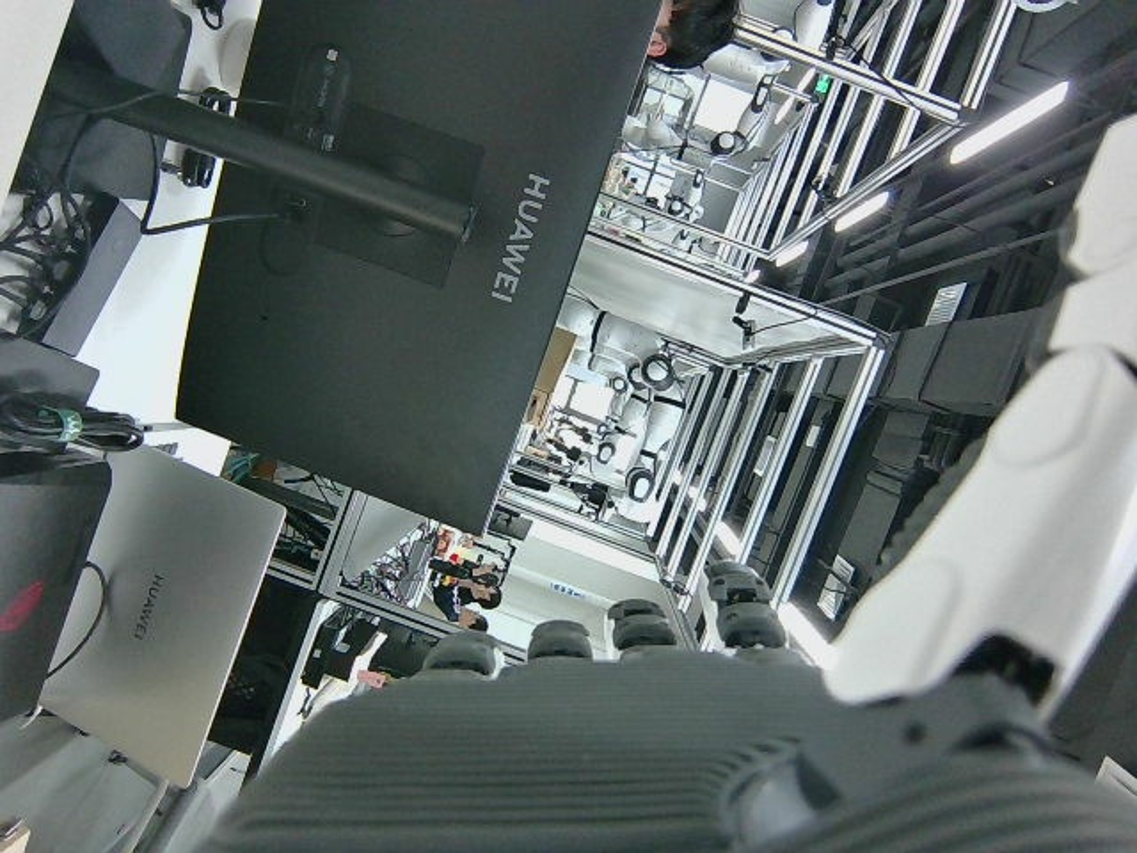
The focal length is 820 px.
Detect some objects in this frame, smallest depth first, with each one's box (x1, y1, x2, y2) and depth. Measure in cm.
- coiled black cable: [0, 395, 144, 451]; 64.8 cm
- black laptop: [0, 451, 110, 720]; 72.3 cm
- black Huawei monitor: [178, 0, 659, 531]; 72.4 cm
- silver Huawei laptop: [41, 448, 284, 787]; 85.3 cm

